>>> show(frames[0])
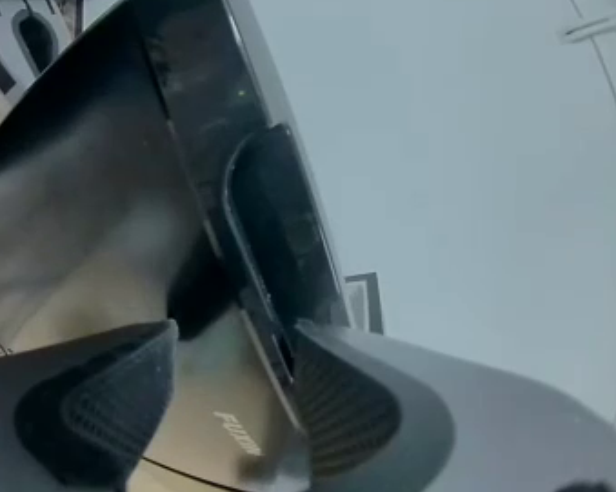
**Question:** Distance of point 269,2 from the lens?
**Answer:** approx. 28.9 inches

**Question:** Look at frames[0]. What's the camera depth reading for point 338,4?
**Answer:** approx. 27.6 inches

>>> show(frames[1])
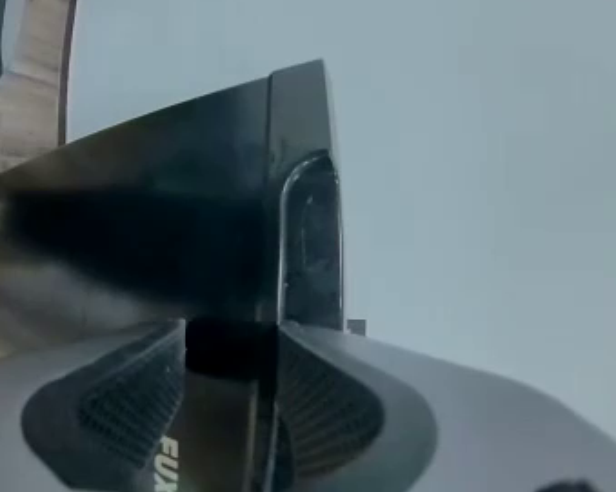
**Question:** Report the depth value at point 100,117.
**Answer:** approx. 30.4 inches

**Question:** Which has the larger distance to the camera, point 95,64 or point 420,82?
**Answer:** point 95,64

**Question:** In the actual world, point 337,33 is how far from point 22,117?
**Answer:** approx. 49.7 inches

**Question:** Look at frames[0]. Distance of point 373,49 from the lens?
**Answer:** approx. 28.5 inches

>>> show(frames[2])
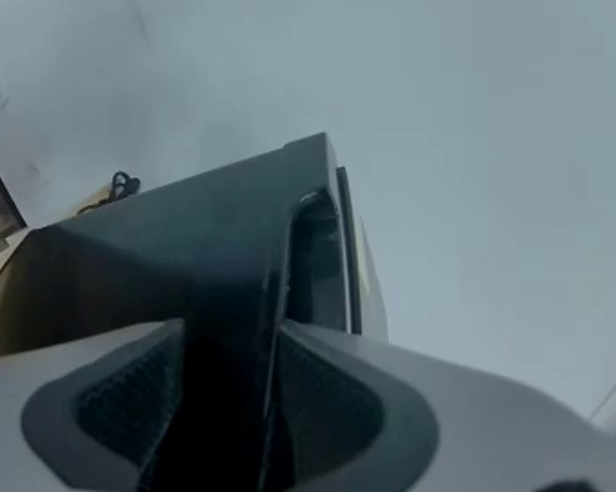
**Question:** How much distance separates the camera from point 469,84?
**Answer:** approx. 14.7 inches

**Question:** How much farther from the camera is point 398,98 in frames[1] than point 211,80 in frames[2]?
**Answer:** 7.9 inches

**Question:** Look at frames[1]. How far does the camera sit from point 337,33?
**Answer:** approx. 22.8 inches

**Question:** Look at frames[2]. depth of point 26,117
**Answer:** approx. 17.6 inches

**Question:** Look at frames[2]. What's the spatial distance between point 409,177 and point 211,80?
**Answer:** approx. 15.1 inches

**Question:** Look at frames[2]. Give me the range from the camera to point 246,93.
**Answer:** approx. 16.0 inches

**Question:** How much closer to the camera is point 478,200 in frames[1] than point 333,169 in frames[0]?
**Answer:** 8.5 inches

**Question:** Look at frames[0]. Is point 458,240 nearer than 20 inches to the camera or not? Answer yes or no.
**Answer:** no

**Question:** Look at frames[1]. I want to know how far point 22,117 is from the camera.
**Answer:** approx. 25.8 inches

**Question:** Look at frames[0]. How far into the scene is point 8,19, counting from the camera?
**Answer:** approx. 2.8 inches

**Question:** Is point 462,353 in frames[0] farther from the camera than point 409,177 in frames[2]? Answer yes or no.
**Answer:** yes

